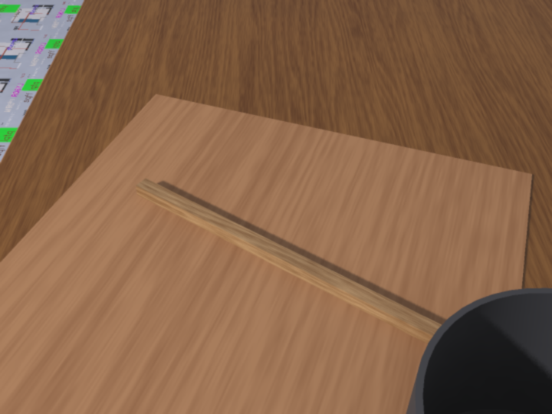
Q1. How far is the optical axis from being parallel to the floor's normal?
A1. 48°

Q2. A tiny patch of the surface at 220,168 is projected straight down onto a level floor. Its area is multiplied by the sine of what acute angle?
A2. 90°

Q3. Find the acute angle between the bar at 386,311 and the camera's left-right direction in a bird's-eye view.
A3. 34°

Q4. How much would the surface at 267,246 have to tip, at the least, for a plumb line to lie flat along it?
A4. 89°

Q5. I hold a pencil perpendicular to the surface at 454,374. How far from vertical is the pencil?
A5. 90°

